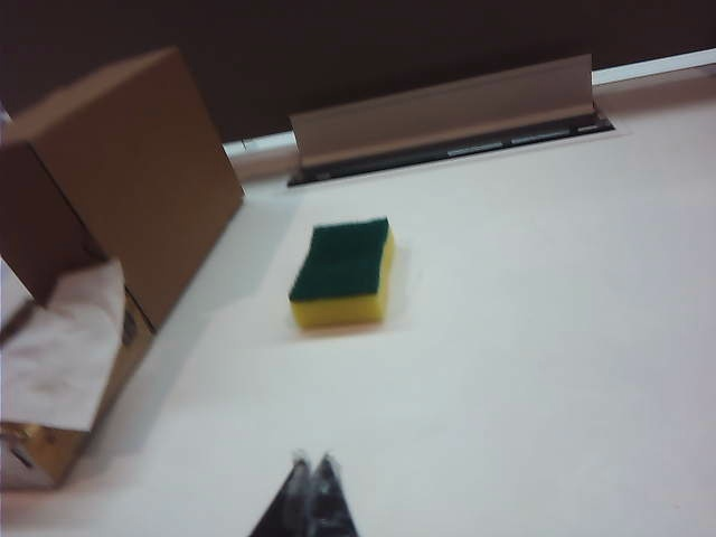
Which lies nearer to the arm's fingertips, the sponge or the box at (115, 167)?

the sponge

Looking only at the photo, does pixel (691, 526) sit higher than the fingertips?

no

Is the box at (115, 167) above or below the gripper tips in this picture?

above

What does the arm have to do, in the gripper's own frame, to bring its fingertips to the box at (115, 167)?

19.9 cm to the left, 6.6 cm down, 32.8 cm forward

